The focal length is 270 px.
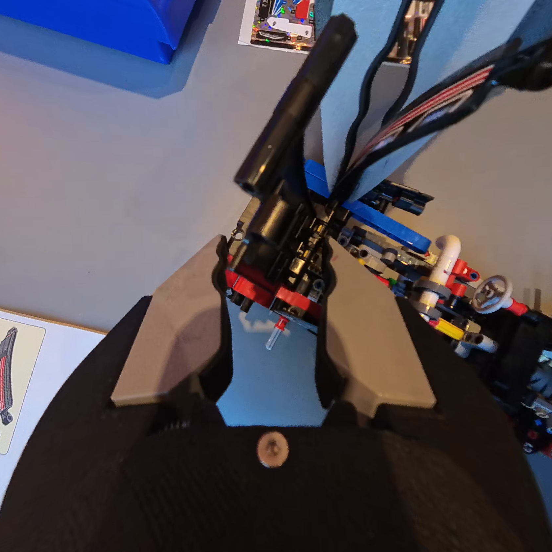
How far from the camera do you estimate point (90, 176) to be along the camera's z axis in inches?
7.87

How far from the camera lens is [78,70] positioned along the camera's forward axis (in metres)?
0.205

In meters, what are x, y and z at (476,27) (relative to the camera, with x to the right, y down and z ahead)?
(0.066, -0.083, 0.084)

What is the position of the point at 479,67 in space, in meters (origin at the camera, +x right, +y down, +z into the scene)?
(0.056, -0.058, 0.071)

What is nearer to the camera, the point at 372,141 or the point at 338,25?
the point at 338,25

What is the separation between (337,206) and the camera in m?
0.146

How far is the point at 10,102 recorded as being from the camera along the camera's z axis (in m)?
0.203

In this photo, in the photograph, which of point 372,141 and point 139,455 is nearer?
point 139,455

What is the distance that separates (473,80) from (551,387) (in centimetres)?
18.1

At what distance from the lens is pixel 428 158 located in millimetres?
203

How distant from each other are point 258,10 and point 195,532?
31.1cm

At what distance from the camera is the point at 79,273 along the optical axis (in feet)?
0.640

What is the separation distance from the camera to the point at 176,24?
173mm

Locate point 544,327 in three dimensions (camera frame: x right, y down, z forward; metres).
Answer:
(0.143, 0.027, 0.143)

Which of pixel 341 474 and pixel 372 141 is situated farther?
pixel 372 141

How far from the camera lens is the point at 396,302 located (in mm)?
90

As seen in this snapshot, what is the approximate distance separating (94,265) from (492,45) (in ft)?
0.800

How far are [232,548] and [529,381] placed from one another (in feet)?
0.563

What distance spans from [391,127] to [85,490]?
13.1 centimetres

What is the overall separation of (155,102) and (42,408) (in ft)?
0.781

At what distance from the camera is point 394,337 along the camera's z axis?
0.257 ft
